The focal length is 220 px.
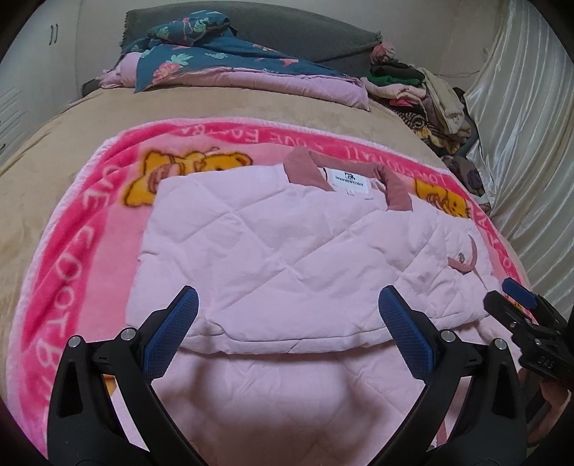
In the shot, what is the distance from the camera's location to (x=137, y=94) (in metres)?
0.706

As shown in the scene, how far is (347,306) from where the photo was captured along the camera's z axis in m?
0.154

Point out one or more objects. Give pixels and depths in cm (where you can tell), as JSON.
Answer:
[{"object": "pale pink quilted jacket", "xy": [287, 244], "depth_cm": 18.4}, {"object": "pink cartoon blanket", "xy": [72, 251]}, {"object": "tan bedspread", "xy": [54, 151]}, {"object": "satin curtain", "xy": [520, 125]}]

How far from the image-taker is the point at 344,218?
0.213 m

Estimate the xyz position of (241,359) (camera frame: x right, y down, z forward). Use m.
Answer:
(-0.036, 0.106, 0.151)

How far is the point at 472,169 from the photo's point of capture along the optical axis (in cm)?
118.1

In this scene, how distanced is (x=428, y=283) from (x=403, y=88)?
5.244 ft

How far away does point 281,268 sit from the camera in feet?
0.557

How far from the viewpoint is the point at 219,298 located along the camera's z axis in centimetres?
14.8

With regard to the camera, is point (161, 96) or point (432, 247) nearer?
point (432, 247)

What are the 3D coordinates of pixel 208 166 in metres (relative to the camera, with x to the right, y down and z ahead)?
(-0.134, -0.105, 0.349)

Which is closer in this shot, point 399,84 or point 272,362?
point 272,362

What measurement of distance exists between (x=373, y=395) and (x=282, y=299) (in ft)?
0.416

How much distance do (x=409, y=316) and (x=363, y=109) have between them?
1210 mm

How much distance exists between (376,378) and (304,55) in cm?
191.8

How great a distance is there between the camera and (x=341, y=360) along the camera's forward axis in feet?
0.541

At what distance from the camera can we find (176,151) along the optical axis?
0.363 meters

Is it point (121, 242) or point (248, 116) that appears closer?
point (121, 242)
